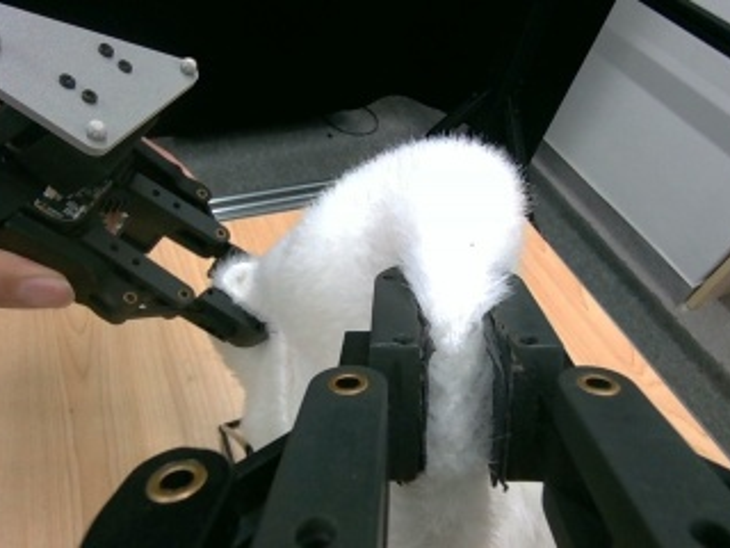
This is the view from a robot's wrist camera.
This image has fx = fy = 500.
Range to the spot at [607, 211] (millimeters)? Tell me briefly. The spot at [607, 211] lies at roughly 1540 millimeters from the camera.
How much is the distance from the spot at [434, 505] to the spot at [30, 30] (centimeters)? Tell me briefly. As the crow flies, the spot at [434, 505] to the spot at [30, 30] is 16.9 centimeters.
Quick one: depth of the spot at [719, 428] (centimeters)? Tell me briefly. Looking through the camera, the spot at [719, 428] is about 112.7 centimeters away.
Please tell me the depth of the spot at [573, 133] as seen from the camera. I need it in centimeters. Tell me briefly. The spot at [573, 133] appears at a camera distance of 159.2 centimeters.
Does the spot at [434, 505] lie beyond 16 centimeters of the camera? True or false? False.
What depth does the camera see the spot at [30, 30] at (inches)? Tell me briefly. The depth of the spot at [30, 30] is 5.9 inches.
